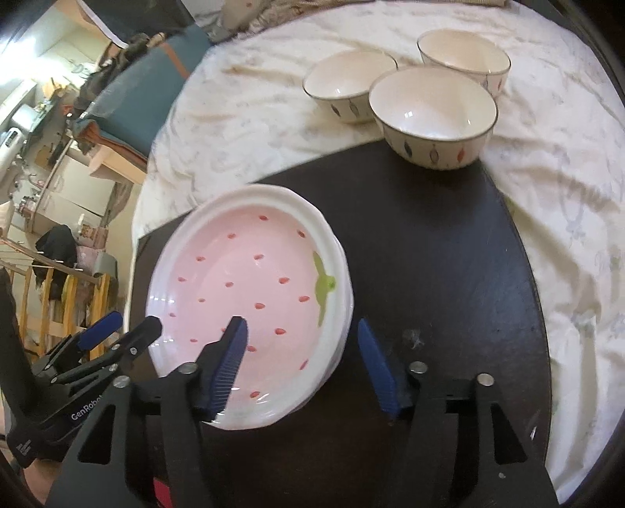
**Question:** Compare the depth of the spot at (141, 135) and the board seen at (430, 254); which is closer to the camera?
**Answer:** The board seen at (430, 254).

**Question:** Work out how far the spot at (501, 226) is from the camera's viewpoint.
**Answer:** Approx. 142 millimeters.

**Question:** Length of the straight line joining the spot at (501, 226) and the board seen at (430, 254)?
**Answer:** Approx. 70 millimeters.

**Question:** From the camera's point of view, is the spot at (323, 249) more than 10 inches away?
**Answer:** No.

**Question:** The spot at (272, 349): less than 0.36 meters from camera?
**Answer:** Yes.

